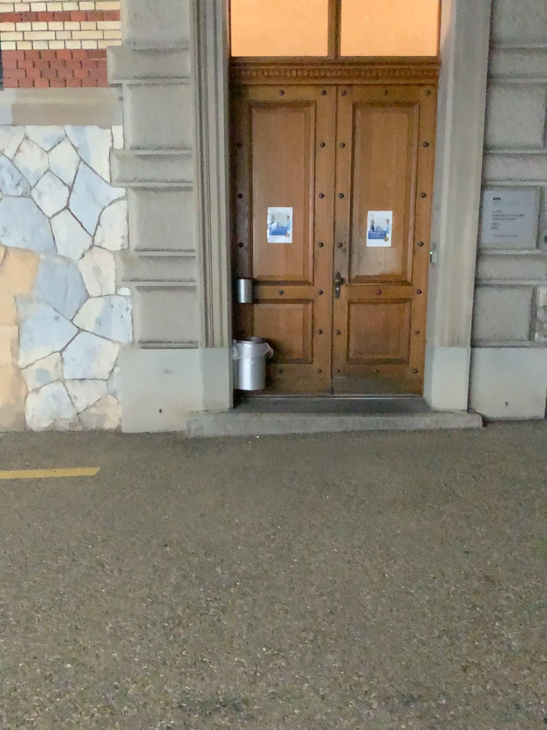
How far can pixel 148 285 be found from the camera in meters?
4.99

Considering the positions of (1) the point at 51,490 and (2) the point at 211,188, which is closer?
(1) the point at 51,490

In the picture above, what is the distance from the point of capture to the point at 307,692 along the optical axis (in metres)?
2.15

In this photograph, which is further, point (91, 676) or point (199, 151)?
point (199, 151)

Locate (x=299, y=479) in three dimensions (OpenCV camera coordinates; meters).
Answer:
(0.18, 0.82, 4.05)

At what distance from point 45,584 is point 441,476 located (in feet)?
8.14

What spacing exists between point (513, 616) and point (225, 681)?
123 centimetres

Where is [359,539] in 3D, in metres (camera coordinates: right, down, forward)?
(0.46, 0.97, 3.22)

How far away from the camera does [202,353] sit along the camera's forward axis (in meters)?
4.98

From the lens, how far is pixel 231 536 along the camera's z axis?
330 cm

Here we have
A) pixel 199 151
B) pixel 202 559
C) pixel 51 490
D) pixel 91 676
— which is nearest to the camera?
pixel 91 676

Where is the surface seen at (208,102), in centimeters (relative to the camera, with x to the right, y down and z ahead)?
(-49, -195, 463)

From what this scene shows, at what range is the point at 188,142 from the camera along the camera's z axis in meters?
4.82

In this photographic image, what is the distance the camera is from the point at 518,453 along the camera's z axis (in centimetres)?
431

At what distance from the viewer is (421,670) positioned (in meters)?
2.25

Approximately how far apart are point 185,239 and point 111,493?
2079 millimetres

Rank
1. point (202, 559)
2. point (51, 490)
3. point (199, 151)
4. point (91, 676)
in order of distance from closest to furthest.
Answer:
point (91, 676), point (202, 559), point (51, 490), point (199, 151)

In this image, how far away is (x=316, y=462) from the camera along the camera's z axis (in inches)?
171

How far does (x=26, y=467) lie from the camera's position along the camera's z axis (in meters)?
4.36

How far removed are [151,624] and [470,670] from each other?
1288 millimetres

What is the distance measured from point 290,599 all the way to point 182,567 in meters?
0.60

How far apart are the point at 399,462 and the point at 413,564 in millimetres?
1364

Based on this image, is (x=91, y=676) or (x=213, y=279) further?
(x=213, y=279)
